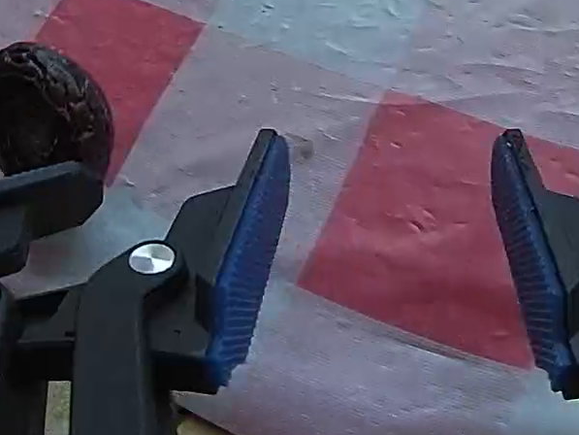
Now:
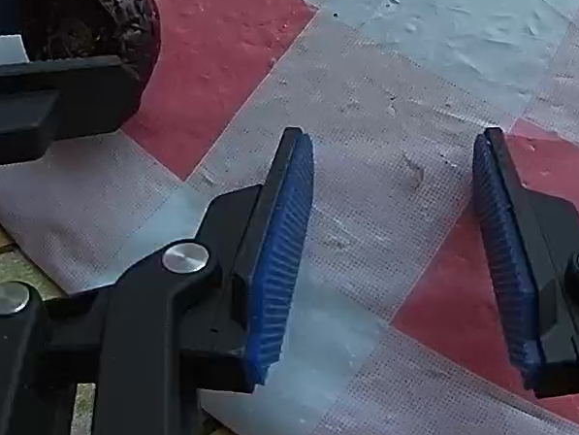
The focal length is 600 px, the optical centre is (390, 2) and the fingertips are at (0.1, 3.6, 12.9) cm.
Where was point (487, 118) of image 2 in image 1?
[359, 94]
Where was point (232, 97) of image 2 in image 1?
[140, 109]
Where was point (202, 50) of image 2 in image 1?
[112, 75]
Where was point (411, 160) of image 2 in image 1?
[297, 139]
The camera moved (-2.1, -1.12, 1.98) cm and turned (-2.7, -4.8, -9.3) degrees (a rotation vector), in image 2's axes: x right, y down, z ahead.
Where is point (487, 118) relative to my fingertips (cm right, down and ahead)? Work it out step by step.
In image 1: (359, 94)
Lens distortion: small
Without the rotation = (359, 94) rotated by (2.7, 4.8, 9.3) degrees = (397, 63)
Shift in x = 397 - 487 = -90 px
Pixels from centre = 397 - 390 = 7 px
Depth = (focal length * move right - pixels from centre * move ahead) / shift = (600 * (-2.1) - 7 * 1.98) / (-90) = (-1260 - 13.86) / (-90) = -1273.86 / (-90) = 14.2 cm
Right of the camera = (x - centre x) * depth / focal length = (487 - 390) * 14.2 / 600 = 2.3 cm
Down from the camera = (y - centre y) * depth / focal length = (118 - 2) * 14.2 / 600 = 2.7 cm
Offset = (right, down, depth) - fingertips = (2.3, 2.7, 14.2) - (0.1, 3.6, 12.9) = (2.2, -0.9, 1.3) cm
Between the fingers? maybe
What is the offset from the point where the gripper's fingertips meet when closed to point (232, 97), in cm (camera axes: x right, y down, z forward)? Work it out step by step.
In image 1: (140, 109)
Lens distortion: noticeable, but triangulation still works here
Without the rotation = (140, 109) rotated by (2.7, 4.8, 9.3) degrees = (187, 41)
Shift in y = 41 - 97 = -56 px
Pixels from centre = 41 - 2 = 39 px
Depth = (focal length * move down - pixels from centre * move ahead) / shift = (600 * (-1.12) - 39 * 1.98) / (-56) = (-672 - 77.22) / (-56) = -749.22 / (-56) = 13.4 cm
Right of the camera ~ -3.7 cm
Down from the camera ~ 2.2 cm
Offset = (right, down, depth) - fingertips = (-3.7, 2.2, 13.4) - (0.1, 3.6, 12.9) = (-3.8, -1.4, 0.5) cm
Between the fingers? maybe
